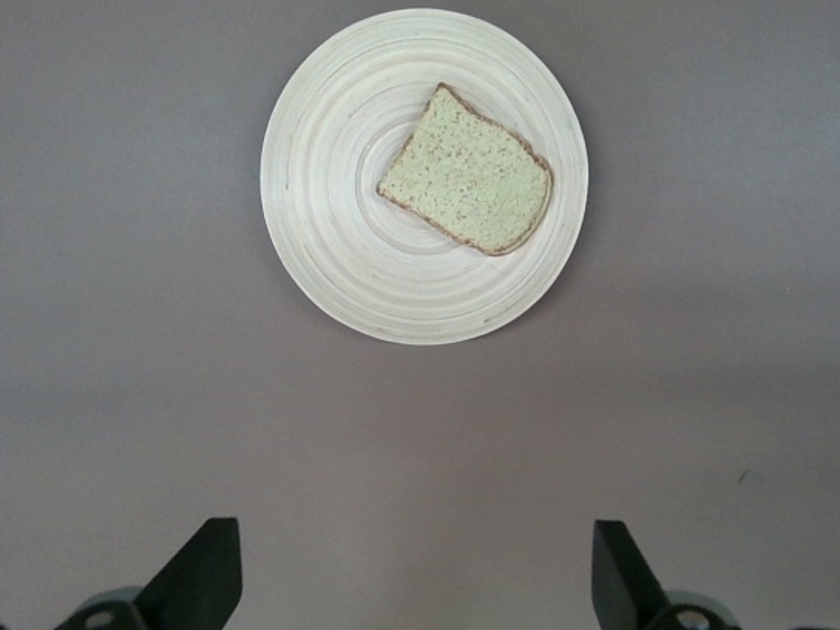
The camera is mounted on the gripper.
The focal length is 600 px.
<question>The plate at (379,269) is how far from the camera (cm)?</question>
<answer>58.7</answer>
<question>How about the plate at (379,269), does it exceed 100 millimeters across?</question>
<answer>yes</answer>
